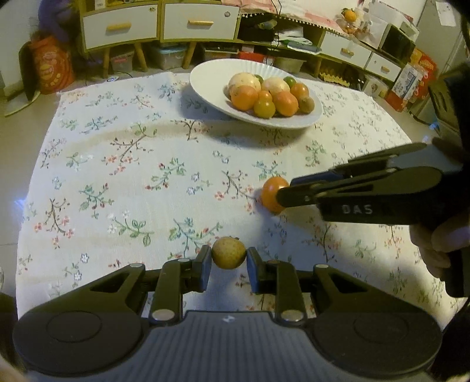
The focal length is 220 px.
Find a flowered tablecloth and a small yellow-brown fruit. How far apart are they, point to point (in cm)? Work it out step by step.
Flowered tablecloth: pixel (117, 176), depth ≈ 21.7 cm
Small yellow-brown fruit: pixel (228, 253), depth ≈ 14.8 cm
Offset across the image ≈ 13.7 cm
Depth offset = 21.7 - 14.8 = 6.9 cm
Distance = √(offset across the image² + depth offset²) = √(13.7² + 6.9²) = 15.3 cm
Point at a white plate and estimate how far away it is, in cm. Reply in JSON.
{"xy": [211, 85], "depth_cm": 30.8}
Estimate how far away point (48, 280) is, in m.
0.142
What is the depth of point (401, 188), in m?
0.090
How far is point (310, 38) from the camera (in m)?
1.002
